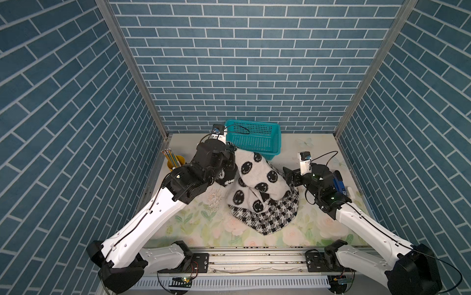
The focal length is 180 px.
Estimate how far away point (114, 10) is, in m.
0.733
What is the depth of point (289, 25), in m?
0.777
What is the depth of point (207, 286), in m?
0.706
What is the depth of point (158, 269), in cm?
55.3
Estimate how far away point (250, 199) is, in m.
0.890
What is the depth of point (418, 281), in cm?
39.7
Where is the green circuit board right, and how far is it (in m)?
(341, 281), 0.717 m
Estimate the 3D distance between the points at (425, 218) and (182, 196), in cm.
86.2
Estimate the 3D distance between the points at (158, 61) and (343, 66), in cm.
92.9
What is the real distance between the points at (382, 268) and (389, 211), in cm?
44.0
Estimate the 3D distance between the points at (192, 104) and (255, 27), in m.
0.537
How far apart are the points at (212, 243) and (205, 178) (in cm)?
48.7
